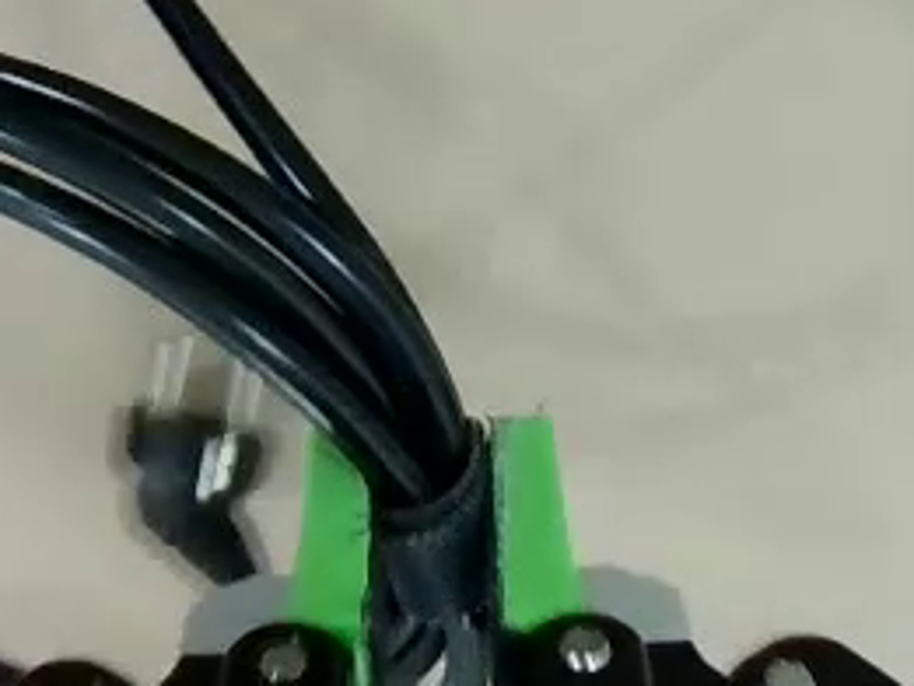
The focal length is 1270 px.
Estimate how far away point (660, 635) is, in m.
0.111
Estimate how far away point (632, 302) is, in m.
0.285
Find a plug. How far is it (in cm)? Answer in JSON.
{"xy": [197, 453], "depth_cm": 29.0}
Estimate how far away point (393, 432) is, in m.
0.139
